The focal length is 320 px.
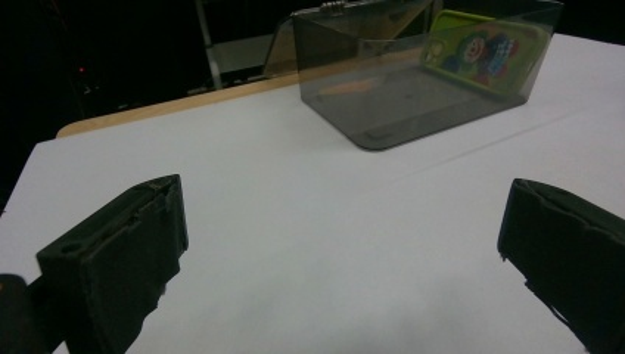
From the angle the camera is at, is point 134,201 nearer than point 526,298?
Yes

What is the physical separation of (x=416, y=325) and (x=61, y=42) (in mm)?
1402

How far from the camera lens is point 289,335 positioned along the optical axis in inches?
6.45

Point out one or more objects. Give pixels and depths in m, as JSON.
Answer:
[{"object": "box", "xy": [413, 75], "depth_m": 0.266}]

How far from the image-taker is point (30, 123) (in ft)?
3.71

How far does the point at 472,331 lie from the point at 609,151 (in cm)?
23.6

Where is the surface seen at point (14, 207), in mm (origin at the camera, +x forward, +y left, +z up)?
(265, 249, -25)

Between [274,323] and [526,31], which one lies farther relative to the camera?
[526,31]

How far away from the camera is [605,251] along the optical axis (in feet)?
0.20

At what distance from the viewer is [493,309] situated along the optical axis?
168 mm

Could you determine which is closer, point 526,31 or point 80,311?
point 80,311

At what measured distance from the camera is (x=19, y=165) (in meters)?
1.17

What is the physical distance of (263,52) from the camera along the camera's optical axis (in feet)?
5.47

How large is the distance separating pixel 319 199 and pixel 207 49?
1.52 meters

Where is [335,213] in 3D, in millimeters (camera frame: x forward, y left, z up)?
(235, -17, -26)

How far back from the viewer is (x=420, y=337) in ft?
0.52

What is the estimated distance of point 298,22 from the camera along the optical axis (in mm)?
330
